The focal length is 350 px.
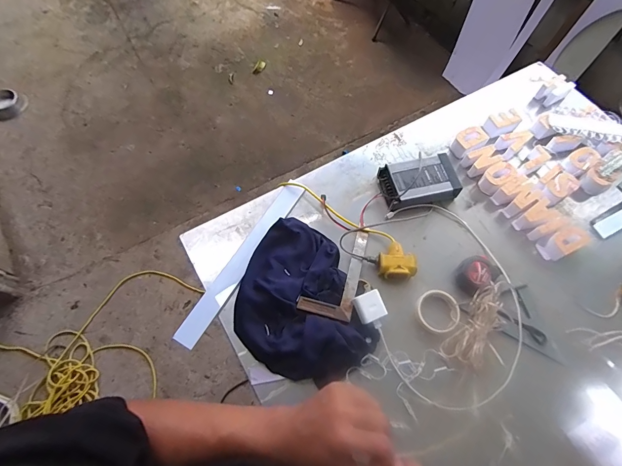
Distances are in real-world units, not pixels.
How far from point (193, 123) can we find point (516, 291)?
186.9 centimetres

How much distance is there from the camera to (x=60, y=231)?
5.984ft

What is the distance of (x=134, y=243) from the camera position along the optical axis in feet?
5.78

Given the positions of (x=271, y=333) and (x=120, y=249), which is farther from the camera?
(x=120, y=249)

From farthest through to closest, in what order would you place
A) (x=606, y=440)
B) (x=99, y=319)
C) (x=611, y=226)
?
(x=99, y=319)
(x=611, y=226)
(x=606, y=440)

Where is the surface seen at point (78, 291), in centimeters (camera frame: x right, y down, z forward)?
(-109.0, 27.6, 167.0)

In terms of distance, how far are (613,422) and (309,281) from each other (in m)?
0.64

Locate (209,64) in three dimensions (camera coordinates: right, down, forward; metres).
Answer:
(-0.641, -1.065, 2.224)

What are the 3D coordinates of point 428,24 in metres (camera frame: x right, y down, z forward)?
(0.757, -1.336, 2.213)

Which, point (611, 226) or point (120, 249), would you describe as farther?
point (120, 249)

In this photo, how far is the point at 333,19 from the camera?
2391 mm

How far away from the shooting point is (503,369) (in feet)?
2.24

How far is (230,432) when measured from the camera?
38.7cm

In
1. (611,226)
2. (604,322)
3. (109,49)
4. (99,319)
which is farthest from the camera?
(109,49)

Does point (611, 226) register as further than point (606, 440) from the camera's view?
Yes

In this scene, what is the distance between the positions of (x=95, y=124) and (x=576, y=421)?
100.18 inches

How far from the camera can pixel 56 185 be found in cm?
196.8

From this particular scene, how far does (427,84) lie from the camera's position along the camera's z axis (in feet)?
6.87

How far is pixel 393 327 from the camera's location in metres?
0.75

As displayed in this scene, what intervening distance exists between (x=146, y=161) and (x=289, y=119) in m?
0.84

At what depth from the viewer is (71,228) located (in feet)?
6.02

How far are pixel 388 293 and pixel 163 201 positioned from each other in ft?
4.89

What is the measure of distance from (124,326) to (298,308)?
1.22 m
